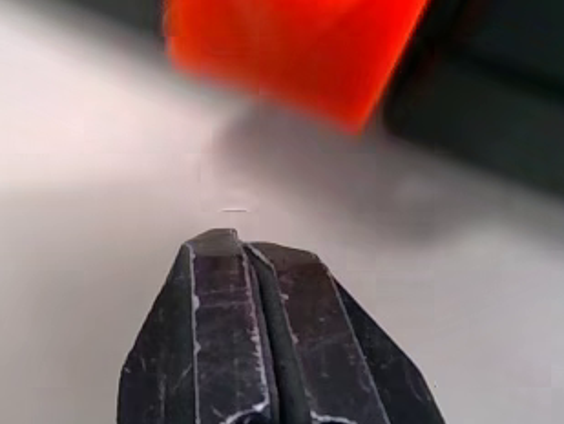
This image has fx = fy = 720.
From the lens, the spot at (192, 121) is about 4.7 in away.
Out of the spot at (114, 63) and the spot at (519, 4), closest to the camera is the spot at (519, 4).
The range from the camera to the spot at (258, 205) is 4.6 in.
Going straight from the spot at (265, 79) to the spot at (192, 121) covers 1.4 in.
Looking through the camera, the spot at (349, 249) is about 4.5 in away.
